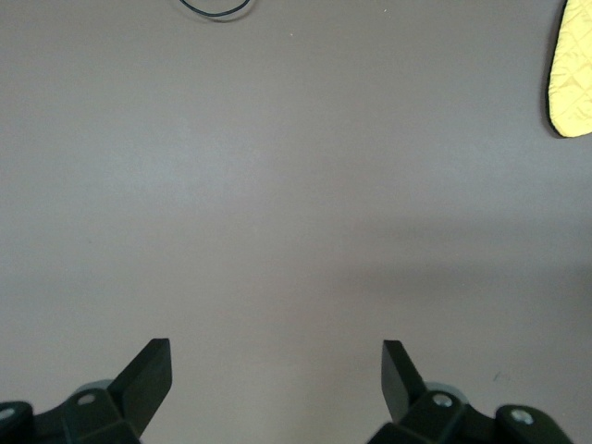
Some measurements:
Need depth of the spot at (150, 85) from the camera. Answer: about 59.1 centimeters
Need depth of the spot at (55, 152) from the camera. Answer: about 60.3 centimeters
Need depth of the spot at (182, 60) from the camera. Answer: about 58.7 centimeters
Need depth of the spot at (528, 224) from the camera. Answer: about 60.3 centimeters
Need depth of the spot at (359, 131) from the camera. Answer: about 59.2 centimeters
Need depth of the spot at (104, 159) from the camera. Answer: about 60.3 centimeters
